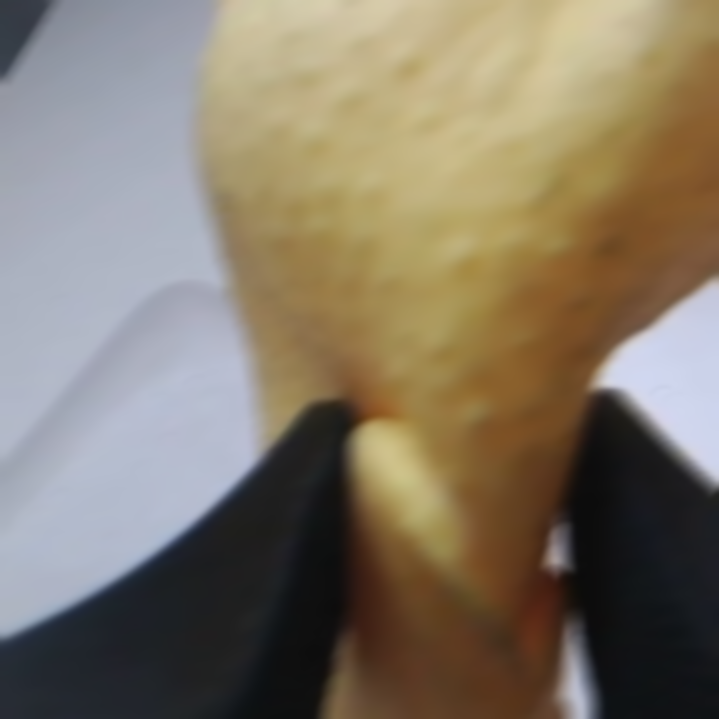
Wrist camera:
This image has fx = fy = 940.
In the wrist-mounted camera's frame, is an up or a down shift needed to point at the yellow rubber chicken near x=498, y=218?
up

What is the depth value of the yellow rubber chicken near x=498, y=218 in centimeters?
8.1

